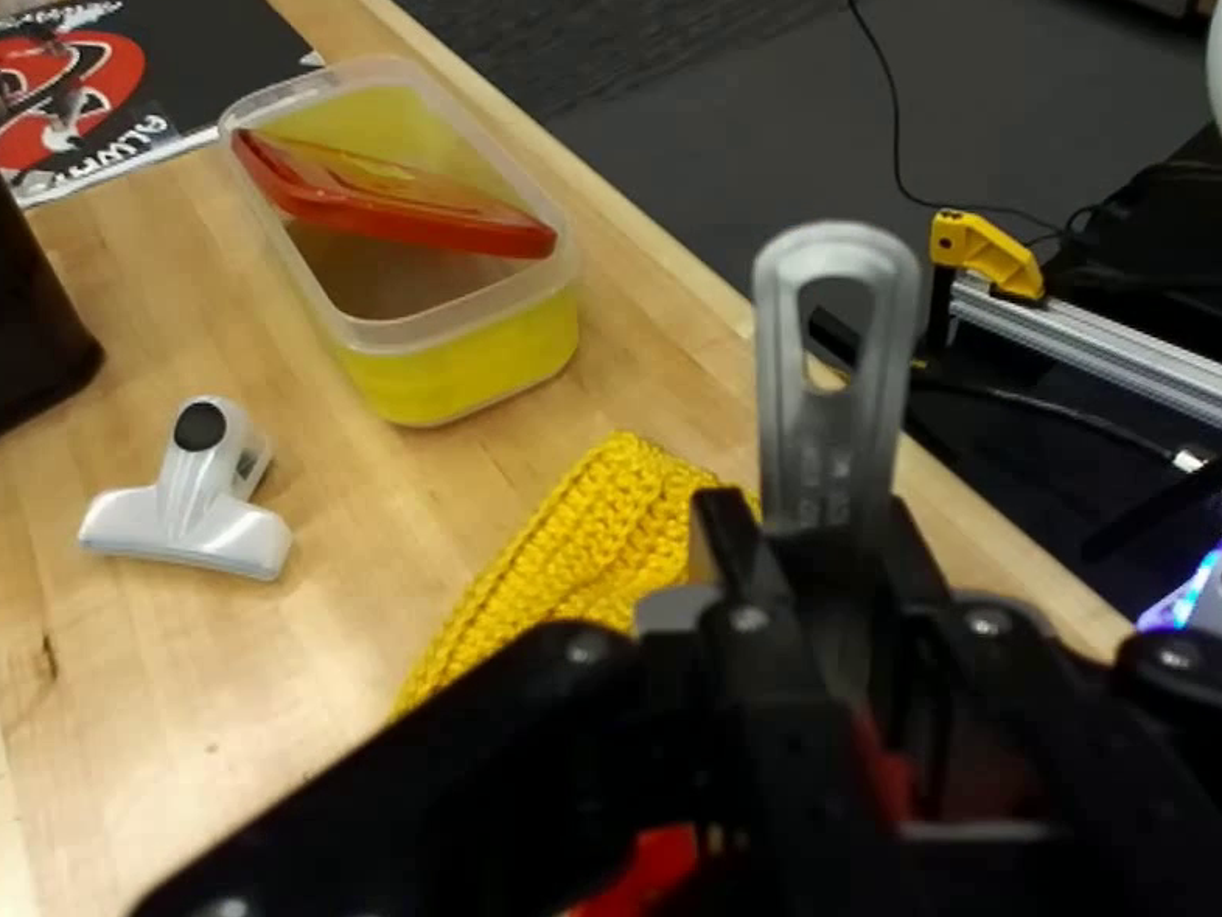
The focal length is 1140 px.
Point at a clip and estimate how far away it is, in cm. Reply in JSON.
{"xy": [198, 498], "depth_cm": 45.4}
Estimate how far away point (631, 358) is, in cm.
52.8
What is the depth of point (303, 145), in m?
0.587
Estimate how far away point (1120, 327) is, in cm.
72.9
